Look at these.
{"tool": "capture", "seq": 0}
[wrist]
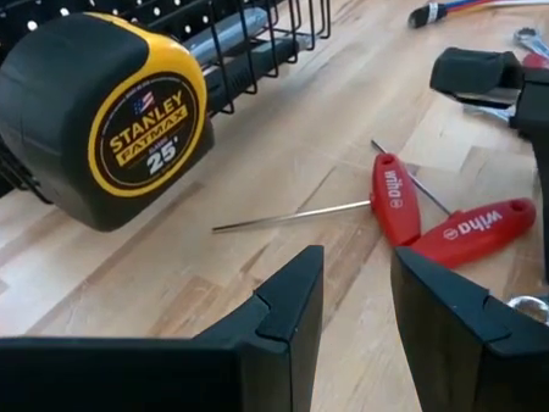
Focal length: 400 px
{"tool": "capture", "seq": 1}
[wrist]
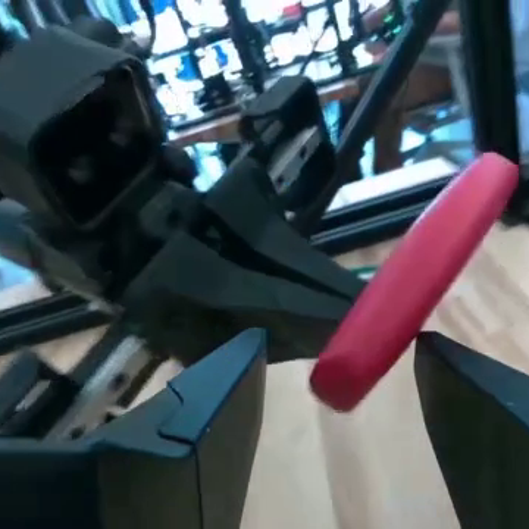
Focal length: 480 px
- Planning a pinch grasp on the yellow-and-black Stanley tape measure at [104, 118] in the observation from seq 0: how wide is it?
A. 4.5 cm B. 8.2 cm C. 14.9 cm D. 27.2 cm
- B
